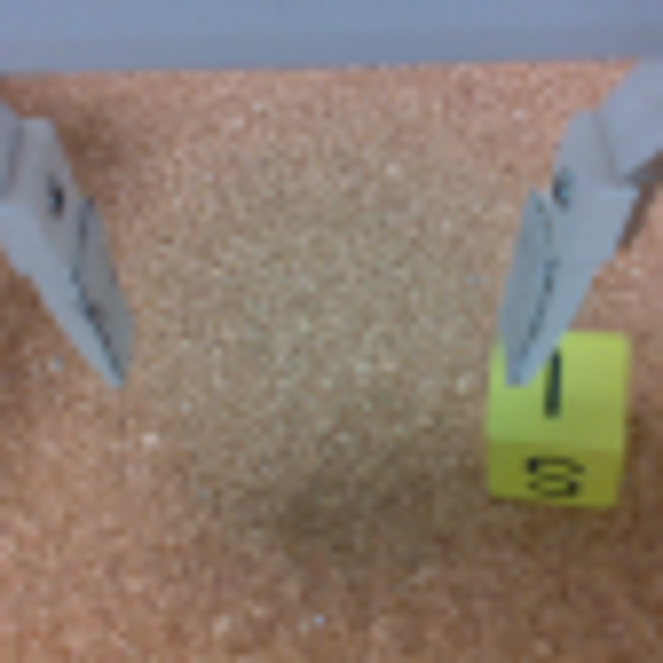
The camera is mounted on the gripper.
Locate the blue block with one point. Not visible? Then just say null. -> null
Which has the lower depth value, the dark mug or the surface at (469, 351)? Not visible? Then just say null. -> null
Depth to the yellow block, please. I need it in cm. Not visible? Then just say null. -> 20.7 centimeters
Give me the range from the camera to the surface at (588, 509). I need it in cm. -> 23.1 centimeters
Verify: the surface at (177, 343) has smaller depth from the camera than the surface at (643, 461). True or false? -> False
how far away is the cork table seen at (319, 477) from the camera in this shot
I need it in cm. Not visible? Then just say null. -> 25.0 centimeters
